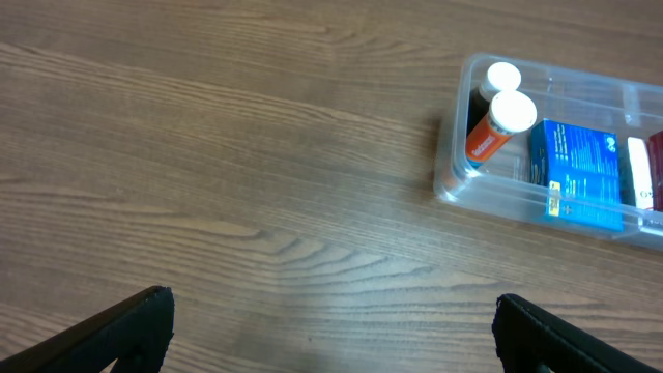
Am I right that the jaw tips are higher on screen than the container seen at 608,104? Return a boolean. False
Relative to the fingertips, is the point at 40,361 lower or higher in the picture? Lower
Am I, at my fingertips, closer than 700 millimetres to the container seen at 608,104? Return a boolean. True
